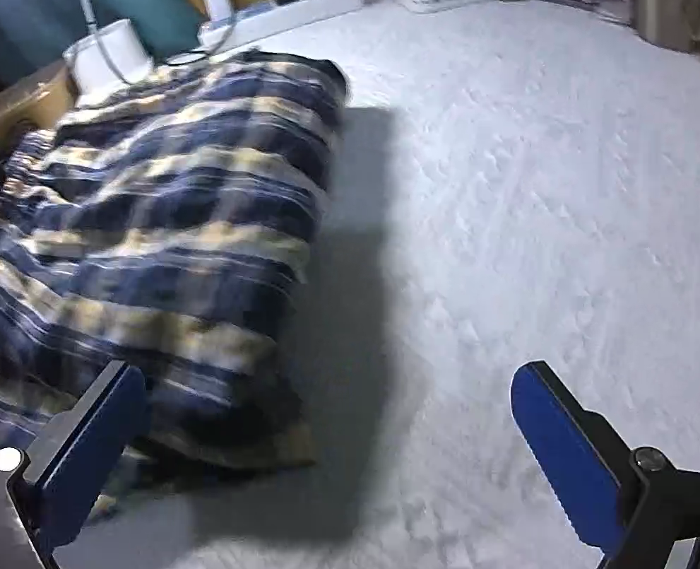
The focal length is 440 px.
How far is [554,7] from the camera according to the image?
328 millimetres

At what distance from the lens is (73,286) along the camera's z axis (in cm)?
16.6

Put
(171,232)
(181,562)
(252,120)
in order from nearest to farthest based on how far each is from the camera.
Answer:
(181,562)
(171,232)
(252,120)

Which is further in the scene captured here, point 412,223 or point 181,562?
point 412,223

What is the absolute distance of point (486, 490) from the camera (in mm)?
130

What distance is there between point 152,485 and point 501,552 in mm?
134

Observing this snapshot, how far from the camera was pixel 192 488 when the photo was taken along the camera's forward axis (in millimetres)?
150

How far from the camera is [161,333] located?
14.8 centimetres

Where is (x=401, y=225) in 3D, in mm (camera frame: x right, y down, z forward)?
(25, -28, 209)

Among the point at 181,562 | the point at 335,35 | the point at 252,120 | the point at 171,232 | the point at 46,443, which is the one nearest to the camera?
the point at 46,443

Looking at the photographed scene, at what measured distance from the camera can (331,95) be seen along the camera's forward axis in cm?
24.1

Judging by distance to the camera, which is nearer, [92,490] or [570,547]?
[92,490]

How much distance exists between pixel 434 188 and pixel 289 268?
0.314ft

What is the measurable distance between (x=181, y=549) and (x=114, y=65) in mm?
497

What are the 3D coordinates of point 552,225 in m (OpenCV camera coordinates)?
(0.095, -0.026, 0.187)

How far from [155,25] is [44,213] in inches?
13.33

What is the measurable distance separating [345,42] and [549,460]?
1.259ft

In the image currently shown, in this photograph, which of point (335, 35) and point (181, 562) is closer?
point (181, 562)

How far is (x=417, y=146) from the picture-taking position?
0.795 feet

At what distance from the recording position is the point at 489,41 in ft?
1.00

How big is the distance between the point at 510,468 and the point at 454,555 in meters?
0.04

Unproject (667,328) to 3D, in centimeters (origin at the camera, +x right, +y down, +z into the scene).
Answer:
(12.9, 2.1, 14.3)

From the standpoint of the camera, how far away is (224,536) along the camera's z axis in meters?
0.14
